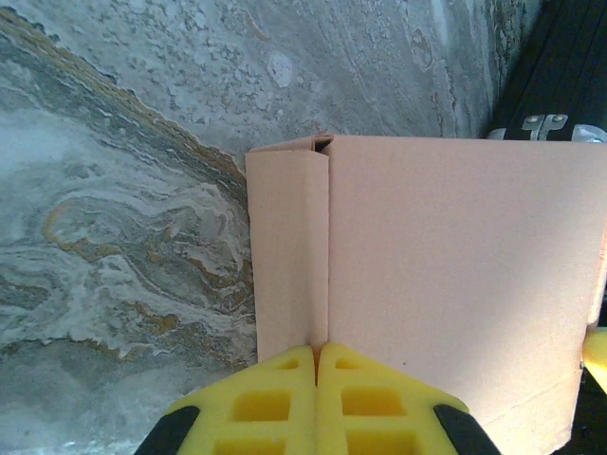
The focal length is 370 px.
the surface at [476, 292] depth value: 130 mm
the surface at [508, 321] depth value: 144 mm
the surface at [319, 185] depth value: 87 mm
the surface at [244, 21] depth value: 107 mm
